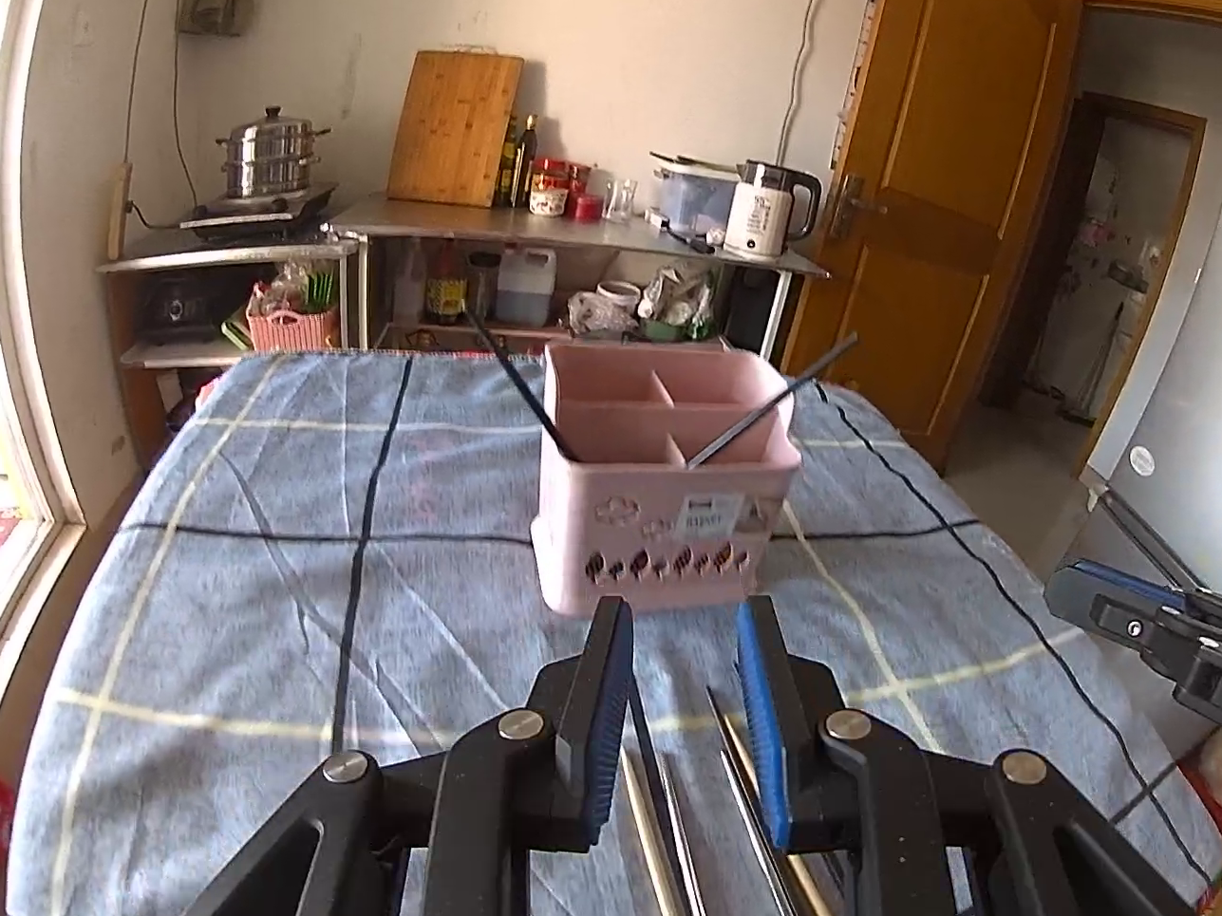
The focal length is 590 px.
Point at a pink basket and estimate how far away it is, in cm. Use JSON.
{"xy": [630, 524], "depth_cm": 32.8}
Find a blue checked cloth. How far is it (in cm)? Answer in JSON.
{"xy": [319, 575], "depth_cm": 31.4}
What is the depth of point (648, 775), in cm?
26.4
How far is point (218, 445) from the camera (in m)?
0.387
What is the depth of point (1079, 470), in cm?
256.3
